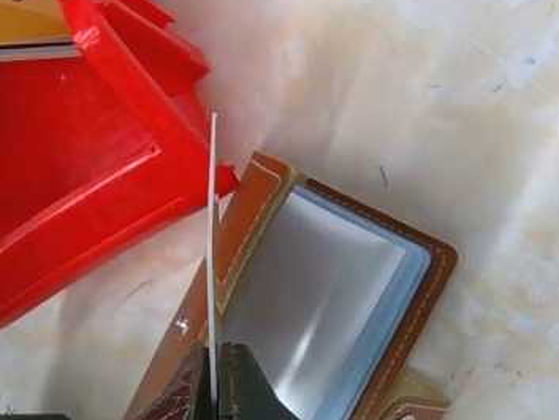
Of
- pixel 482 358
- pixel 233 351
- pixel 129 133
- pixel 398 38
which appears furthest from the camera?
pixel 129 133

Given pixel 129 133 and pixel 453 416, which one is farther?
pixel 129 133

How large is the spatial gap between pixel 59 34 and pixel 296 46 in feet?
0.277

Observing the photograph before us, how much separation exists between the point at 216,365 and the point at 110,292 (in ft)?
0.501

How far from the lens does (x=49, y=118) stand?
0.287 m

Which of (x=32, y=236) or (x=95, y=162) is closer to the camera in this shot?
(x=32, y=236)

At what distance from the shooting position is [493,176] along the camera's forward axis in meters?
0.218

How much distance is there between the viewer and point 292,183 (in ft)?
0.735

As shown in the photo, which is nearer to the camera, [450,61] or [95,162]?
[450,61]

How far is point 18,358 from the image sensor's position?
0.282m

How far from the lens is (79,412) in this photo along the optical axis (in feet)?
0.875

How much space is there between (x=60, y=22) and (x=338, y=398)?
0.530 feet

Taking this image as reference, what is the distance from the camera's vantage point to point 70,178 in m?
0.280

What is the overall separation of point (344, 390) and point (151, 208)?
0.085 m

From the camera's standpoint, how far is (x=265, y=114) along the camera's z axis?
251 mm

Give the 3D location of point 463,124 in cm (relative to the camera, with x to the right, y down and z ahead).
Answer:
(5.8, -2.7, 22.4)

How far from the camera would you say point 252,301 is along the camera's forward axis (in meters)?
0.223

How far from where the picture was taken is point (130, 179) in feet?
0.721

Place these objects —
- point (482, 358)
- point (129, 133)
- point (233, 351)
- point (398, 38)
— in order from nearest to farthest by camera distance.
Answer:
point (233, 351) < point (482, 358) < point (398, 38) < point (129, 133)

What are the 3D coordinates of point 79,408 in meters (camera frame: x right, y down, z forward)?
(-0.081, 0.080, 0.267)

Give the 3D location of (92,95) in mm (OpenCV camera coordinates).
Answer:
(-76, -46, 279)

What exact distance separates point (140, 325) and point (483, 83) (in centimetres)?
15.0

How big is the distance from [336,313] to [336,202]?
3.5 centimetres
